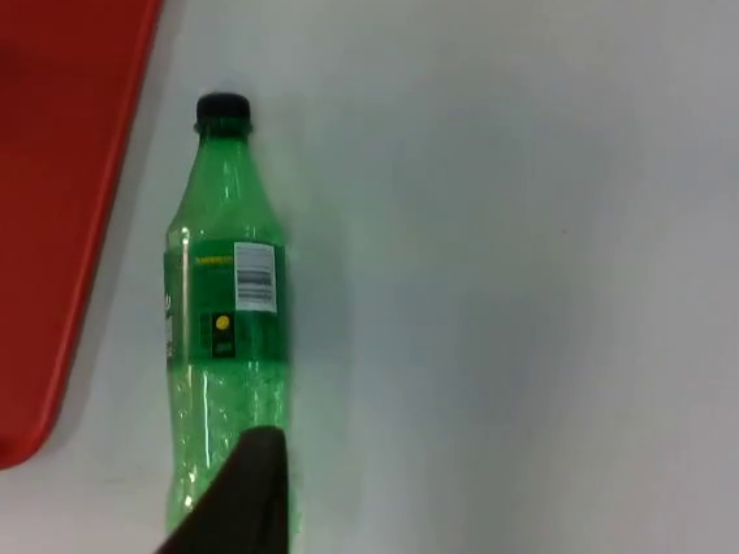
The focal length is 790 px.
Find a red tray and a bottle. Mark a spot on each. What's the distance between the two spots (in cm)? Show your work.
Red tray: at (31, 21), depth: about 47.7 cm
Bottle: at (225, 293), depth: about 37.6 cm
Gap across the image: about 20.3 cm
Depth gap = 47.7 - 37.6 = 10.1 cm
Total distance = sqrt(gap across the image^2 + depth gap^2) = sqrt(20.3^2 + 10.1^2) = 22.7 cm
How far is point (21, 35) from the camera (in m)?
0.47
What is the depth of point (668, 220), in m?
0.43
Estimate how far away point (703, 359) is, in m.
0.42
